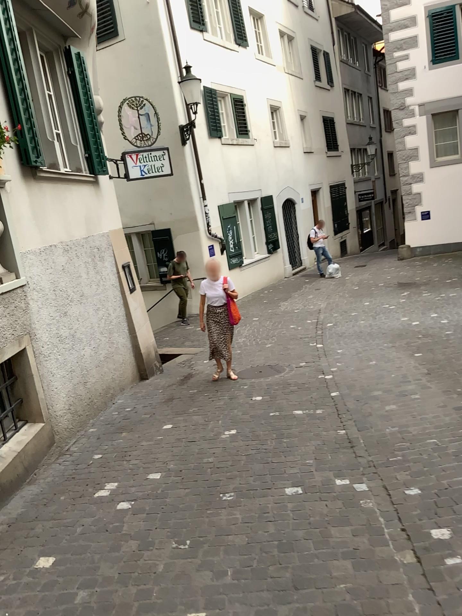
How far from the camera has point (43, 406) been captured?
14.6ft

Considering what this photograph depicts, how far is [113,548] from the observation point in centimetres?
289

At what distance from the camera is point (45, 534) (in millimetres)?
3141

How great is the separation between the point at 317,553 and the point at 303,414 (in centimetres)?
227

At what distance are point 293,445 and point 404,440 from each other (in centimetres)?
86

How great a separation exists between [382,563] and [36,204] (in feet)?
13.5

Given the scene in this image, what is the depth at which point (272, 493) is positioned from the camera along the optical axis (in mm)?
3361

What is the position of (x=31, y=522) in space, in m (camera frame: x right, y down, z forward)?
(-1.29, 1.39, 3.31)

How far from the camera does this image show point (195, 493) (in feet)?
11.4

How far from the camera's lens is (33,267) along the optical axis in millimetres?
4711

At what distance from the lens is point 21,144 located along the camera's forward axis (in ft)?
14.9

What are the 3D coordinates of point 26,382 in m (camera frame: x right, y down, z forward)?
(-1.76, 0.65, 4.39)

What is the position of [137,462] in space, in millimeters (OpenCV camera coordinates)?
(-767, 1261, 4160)

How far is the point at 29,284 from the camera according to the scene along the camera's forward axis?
449 centimetres

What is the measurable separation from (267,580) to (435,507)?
3.62 ft

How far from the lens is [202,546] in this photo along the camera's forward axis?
2822 mm

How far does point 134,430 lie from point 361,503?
255 cm
